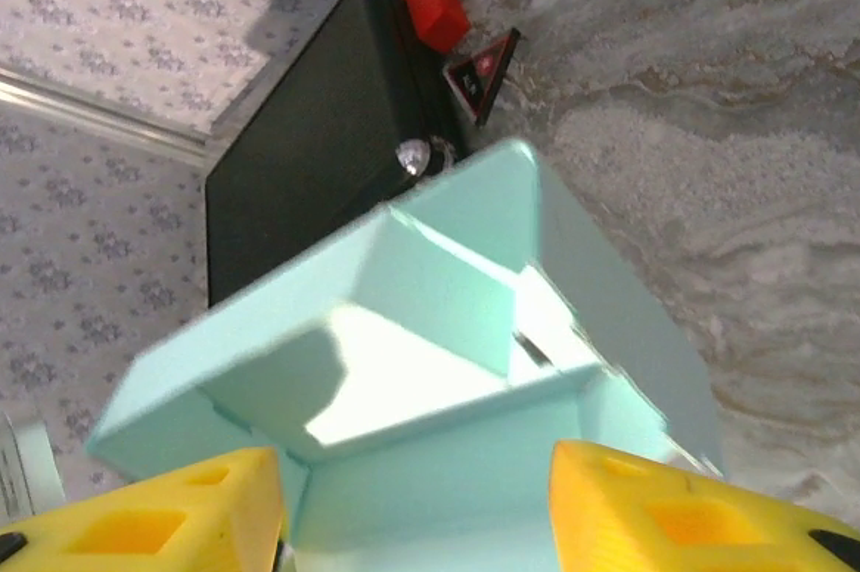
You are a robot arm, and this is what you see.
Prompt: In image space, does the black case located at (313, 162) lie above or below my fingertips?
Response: Above

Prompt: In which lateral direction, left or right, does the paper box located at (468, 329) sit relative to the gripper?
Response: Right

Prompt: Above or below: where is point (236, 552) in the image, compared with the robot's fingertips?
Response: Below

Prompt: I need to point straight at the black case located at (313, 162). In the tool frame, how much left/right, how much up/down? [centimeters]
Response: Left by 7.3 centimetres, then down by 5.2 centimetres

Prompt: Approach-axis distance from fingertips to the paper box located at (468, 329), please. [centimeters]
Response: Around 6.0 centimetres

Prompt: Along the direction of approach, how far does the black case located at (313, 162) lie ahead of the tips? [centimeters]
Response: Around 36.1 centimetres

